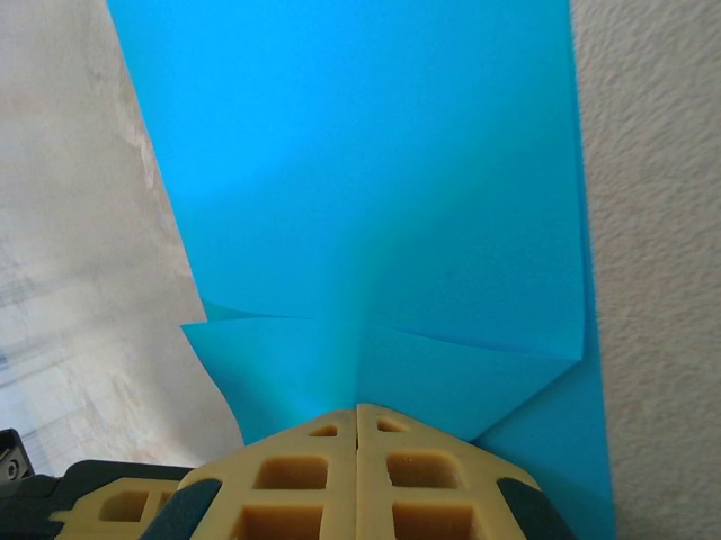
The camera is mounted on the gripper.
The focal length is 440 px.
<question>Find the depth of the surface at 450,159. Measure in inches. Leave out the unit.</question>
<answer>2.5</answer>
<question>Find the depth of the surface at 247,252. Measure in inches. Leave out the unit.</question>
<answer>4.1</answer>
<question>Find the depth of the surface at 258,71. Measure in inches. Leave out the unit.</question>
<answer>3.3</answer>
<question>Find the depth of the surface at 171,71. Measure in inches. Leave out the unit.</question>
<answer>4.0</answer>
